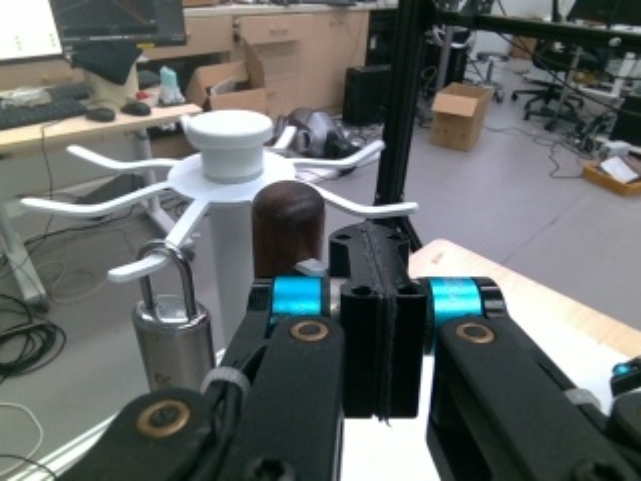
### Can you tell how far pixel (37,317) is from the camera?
Maybe 1.53 metres.

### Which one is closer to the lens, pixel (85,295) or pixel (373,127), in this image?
It looks like pixel (85,295) is nearer.

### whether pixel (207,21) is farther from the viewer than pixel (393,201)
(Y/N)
Y.

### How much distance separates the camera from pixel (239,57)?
Around 2.64 metres.

